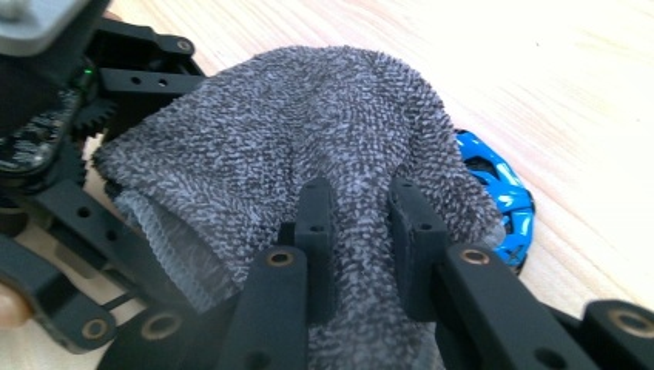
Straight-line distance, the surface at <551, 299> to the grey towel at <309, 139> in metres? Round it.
The distance is about 0.12 meters.

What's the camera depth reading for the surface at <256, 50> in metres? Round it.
I'd say 0.23 meters.

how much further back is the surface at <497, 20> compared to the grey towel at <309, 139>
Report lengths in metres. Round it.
Roughly 0.10 meters.

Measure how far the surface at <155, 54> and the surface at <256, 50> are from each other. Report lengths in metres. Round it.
My estimate is 0.10 meters.

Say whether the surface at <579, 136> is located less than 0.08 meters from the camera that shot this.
No.

